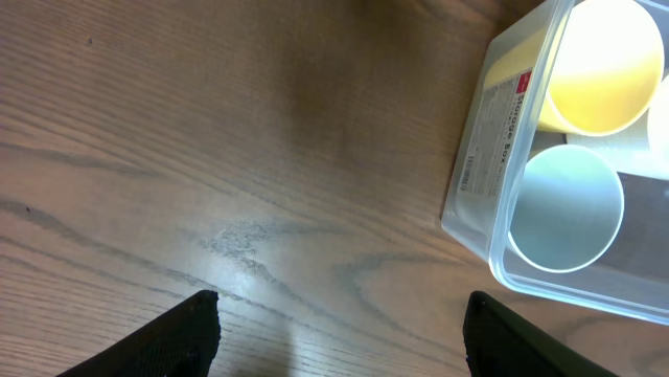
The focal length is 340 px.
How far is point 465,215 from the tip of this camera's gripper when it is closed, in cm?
17.1

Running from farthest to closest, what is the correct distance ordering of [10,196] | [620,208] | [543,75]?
[10,196] > [620,208] > [543,75]

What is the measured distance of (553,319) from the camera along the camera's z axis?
30.9cm

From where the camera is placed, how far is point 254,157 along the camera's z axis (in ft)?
0.85

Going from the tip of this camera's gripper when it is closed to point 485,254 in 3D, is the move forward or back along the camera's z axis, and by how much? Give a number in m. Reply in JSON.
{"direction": "forward", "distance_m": 0.105}

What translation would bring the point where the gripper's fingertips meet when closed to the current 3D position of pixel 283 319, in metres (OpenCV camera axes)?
(-0.043, 0.072, 0.181)

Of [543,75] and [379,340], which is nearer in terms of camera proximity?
[543,75]

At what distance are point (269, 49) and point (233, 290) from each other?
0.19m

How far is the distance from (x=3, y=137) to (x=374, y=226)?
0.28 metres

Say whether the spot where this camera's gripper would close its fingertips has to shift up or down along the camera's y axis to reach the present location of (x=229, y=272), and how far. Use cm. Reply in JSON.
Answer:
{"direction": "down", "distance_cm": 3.2}

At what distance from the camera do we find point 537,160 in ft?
0.71

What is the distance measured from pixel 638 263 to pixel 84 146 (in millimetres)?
479

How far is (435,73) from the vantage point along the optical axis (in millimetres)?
271

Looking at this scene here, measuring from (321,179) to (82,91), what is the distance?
0.18 metres

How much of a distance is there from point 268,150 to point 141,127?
93 mm

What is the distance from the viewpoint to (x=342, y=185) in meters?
0.27

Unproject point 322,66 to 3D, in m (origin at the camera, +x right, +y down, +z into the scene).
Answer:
(-0.011, -0.094, 0.260)

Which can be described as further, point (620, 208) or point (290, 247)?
point (290, 247)

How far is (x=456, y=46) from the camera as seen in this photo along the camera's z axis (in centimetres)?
27.1

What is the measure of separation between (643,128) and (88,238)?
381 mm

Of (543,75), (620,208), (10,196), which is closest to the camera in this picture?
(543,75)

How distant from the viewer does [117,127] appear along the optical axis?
0.805 feet

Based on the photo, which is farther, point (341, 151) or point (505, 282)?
point (341, 151)

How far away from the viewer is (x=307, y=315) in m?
0.28

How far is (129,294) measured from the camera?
25.8cm

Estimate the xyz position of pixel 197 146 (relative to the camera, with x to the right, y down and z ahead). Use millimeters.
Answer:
(-105, -32, 254)

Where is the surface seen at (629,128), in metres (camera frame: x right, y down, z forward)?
(0.185, -0.039, 0.213)
